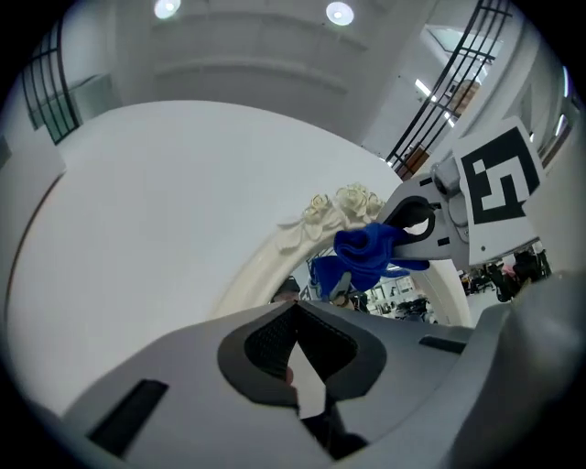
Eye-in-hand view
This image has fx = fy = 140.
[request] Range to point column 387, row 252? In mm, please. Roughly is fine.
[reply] About 134mm
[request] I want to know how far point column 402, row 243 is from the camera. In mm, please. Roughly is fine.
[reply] About 138mm
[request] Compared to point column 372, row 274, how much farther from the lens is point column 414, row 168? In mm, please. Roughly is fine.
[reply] About 1664mm
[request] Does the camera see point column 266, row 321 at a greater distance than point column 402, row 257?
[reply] No
